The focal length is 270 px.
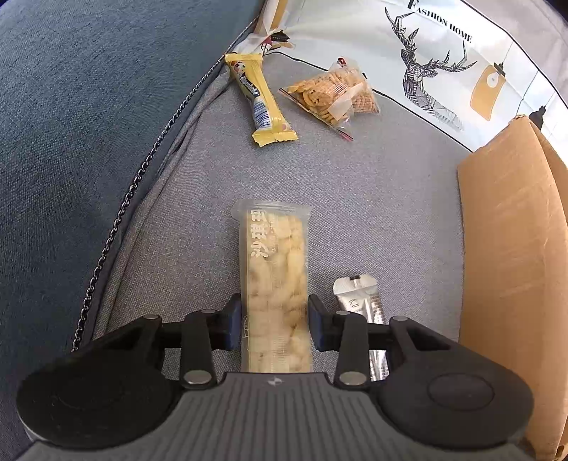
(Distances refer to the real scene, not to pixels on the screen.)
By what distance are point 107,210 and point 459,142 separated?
0.436 metres

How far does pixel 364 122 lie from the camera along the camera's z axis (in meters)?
0.265

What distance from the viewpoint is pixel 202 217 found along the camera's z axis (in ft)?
0.611

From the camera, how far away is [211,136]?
21.5cm

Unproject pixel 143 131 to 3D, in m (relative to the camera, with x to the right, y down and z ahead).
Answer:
(-0.080, -0.063, 0.134)

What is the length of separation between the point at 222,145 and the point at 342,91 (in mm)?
125

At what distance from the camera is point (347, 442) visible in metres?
0.040

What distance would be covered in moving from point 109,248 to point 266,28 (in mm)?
311

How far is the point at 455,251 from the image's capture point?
233 mm

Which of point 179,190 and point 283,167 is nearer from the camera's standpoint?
point 179,190

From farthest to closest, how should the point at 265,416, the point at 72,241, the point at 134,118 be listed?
1. the point at 134,118
2. the point at 72,241
3. the point at 265,416

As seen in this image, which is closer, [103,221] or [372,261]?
[103,221]

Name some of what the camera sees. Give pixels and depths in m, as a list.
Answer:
- puffed-rice bar (275, 284): 0.147 m

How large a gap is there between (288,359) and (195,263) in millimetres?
88

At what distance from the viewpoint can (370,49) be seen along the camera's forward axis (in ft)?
1.045

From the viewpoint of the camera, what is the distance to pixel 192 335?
80mm

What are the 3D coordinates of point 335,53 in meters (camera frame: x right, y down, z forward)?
(0.089, -0.276, 0.318)

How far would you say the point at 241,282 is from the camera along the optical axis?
15.1 centimetres
